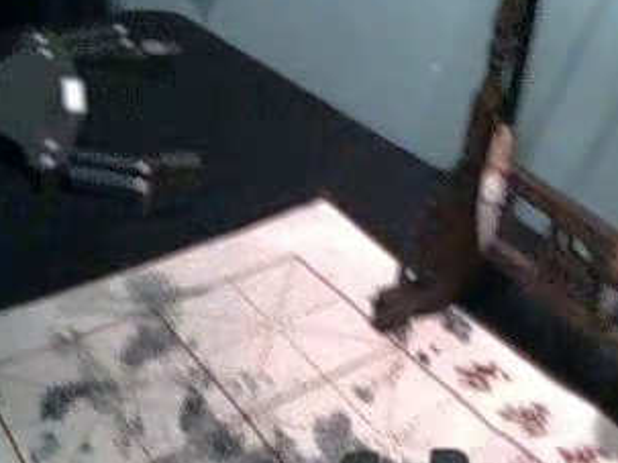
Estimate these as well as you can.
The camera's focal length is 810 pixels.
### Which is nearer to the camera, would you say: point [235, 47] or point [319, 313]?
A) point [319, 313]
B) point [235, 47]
A) point [319, 313]

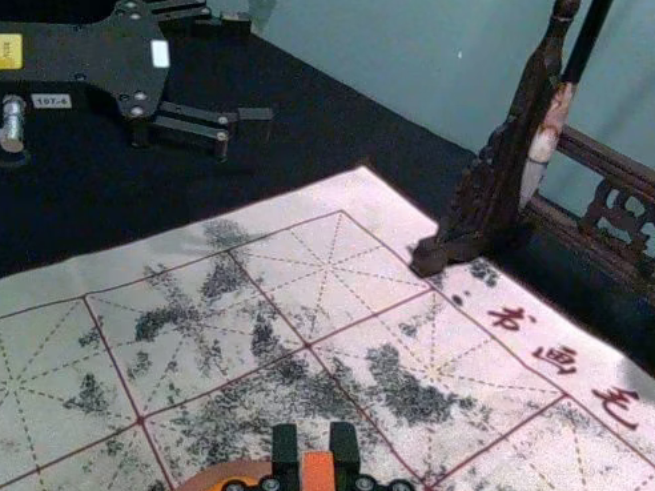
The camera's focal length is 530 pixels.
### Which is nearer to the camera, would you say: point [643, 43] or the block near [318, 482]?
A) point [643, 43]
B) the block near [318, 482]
B) the block near [318, 482]

